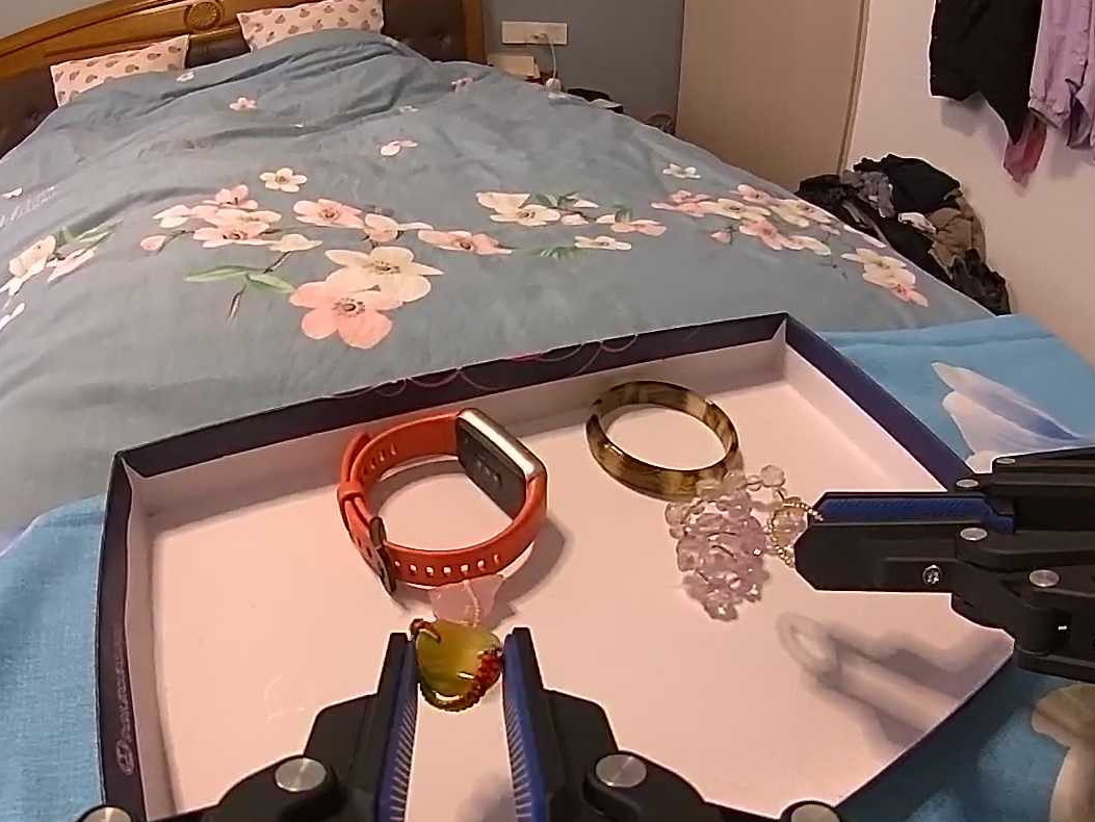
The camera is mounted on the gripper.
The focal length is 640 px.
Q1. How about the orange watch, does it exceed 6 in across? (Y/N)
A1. N

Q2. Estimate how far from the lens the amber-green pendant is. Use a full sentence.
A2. The amber-green pendant has a depth from the camera of 5 in.

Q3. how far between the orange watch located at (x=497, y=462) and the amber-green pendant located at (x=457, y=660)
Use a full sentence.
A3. A string stretched from the orange watch located at (x=497, y=462) to the amber-green pendant located at (x=457, y=660) would measure 4 in.

